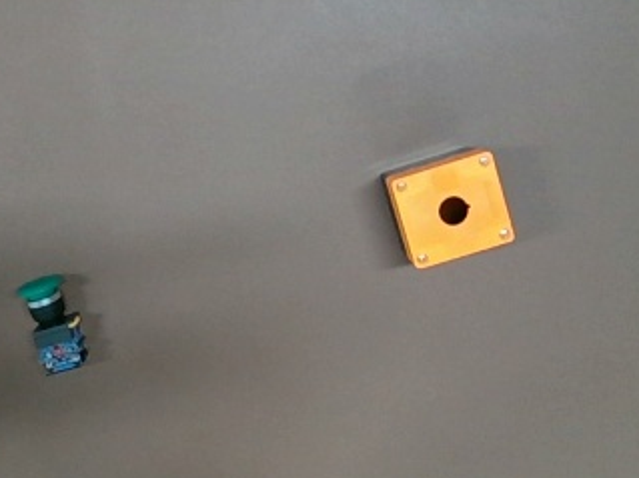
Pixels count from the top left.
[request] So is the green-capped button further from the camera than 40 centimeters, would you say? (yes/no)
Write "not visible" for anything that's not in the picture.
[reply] yes
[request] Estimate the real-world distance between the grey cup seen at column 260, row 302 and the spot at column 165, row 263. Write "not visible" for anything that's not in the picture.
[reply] not visible
